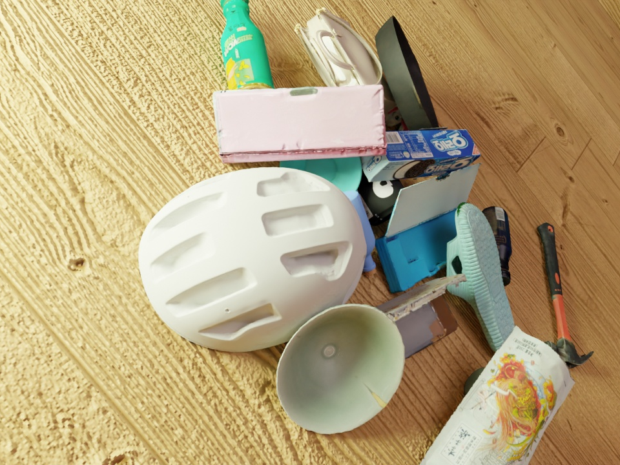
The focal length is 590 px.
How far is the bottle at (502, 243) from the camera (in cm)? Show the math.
Endpoints: (487, 207), (509, 283)
Real span ≈ 14.9 cm
Span in the image = √((509 - 487)² + (283 - 207)²) = 79 px
Depth = focal length × real span / span in the image = 590 × 14.9 / 79 = 111.3 cm
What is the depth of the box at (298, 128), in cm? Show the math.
Endpoints: (215, 127), (384, 119)
Real span ≈ 23.1 cm
Span in the image = √((384 - 215)² + (127 - 119)²) = 169 px
Depth = focal length × real span / span in the image = 590 × 23.1 / 169 = 80.6 cm
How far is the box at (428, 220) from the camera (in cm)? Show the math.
Endpoints: (478, 164), (391, 291)
Real span ≈ 25.7 cm
Span in the image = √((478 - 391)² + (291 - 164)²) = 154 px
Depth = focal length × real span / span in the image = 590 × 25.7 / 154 = 98.5 cm
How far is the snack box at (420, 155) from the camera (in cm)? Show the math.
Endpoints: (361, 162), (479, 150)
Real span ≈ 18.9 cm
Span in the image = √((479 - 361)² + (162 - 150)²) = 119 px
Depth = focal length × real span / span in the image = 590 × 18.9 / 119 = 93.7 cm
